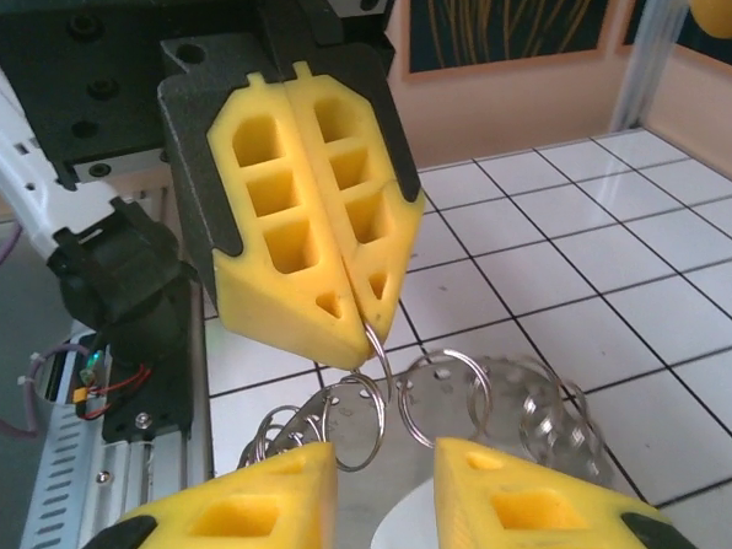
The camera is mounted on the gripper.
- depth difference (the spot at (483, 181) farther than the spot at (719, 385)): 26.9 centimeters
- depth difference (the spot at (672, 278) farther than the spot at (313, 349)): 39.9 centimeters
- depth difference (the spot at (705, 247) farther than the spot at (145, 284)): 16.1 centimeters
- sensor-to-spot at (140, 247) distance: 38.3 centimeters
- the spot at (140, 247) distance from the spot at (483, 181): 46.3 centimeters
